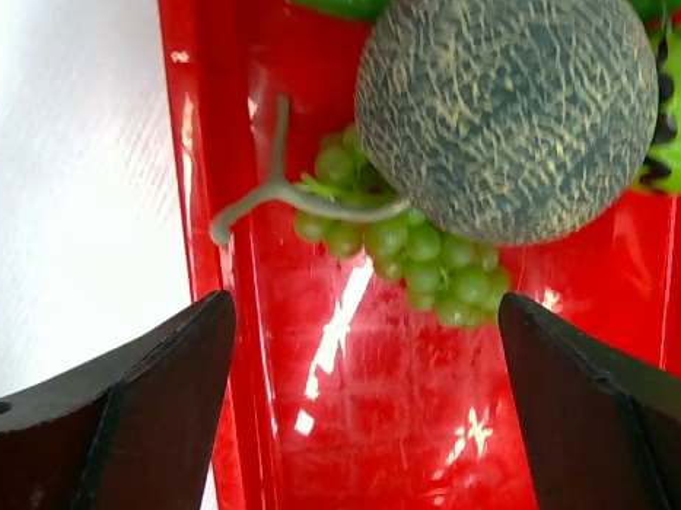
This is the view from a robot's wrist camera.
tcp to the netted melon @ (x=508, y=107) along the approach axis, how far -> 7.0 cm
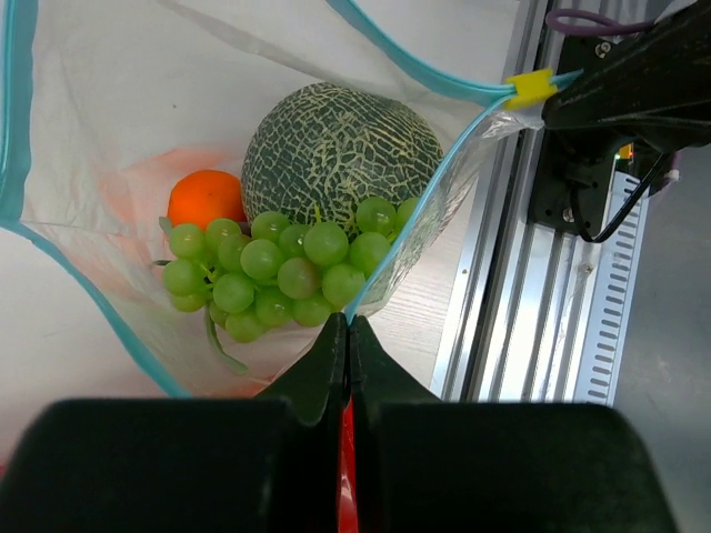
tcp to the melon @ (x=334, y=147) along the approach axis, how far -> 9.0 cm
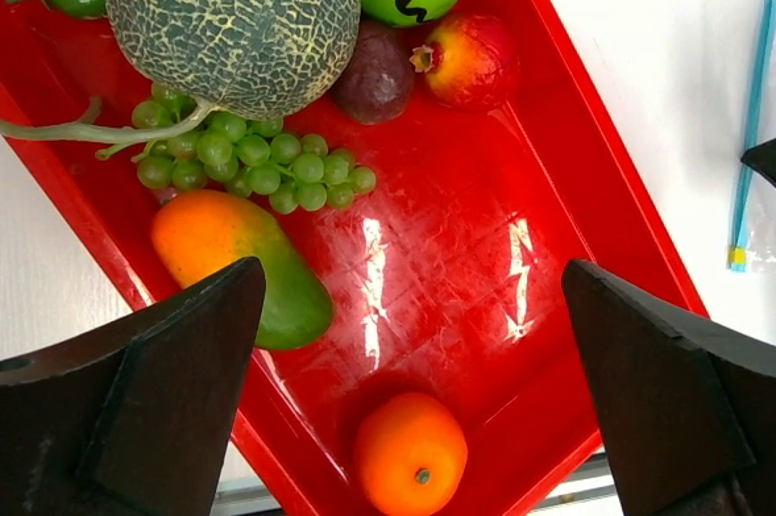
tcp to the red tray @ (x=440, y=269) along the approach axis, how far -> 12.5 cm
